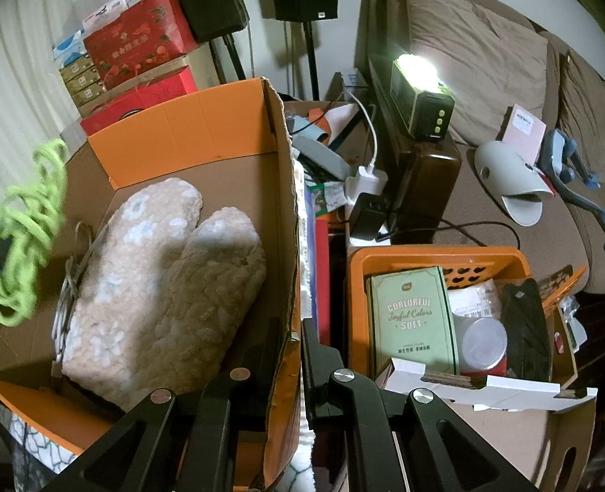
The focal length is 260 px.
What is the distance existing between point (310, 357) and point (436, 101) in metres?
0.34

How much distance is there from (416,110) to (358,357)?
311 millimetres

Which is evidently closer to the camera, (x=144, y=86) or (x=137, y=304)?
(x=137, y=304)

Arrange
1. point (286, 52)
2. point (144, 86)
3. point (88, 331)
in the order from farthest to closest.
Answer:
point (286, 52), point (144, 86), point (88, 331)

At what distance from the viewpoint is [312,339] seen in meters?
0.09

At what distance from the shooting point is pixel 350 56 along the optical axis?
779mm

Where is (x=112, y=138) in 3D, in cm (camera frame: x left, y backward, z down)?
(22.6, -22.9, -13.4)

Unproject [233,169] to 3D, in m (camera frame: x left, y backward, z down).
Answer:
(0.077, -0.274, -0.086)

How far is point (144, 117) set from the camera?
0.730 feet

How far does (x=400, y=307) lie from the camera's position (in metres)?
0.24

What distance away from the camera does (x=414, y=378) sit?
15.1 cm

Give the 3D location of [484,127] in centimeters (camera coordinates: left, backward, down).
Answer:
(-50.8, -52.8, -33.4)

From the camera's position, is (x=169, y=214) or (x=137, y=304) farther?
(x=169, y=214)

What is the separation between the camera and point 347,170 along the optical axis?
0.50 metres

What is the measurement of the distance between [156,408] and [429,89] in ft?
1.28

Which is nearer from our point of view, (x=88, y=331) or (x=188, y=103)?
(x=88, y=331)

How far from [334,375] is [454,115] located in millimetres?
733

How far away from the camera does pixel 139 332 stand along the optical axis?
0.14 metres

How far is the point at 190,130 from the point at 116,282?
0.18 m

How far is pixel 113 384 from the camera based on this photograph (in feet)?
0.39

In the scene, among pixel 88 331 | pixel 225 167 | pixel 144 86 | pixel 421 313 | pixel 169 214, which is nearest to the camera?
pixel 88 331

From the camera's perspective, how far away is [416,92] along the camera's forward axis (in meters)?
0.27

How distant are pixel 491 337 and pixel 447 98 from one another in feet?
0.95
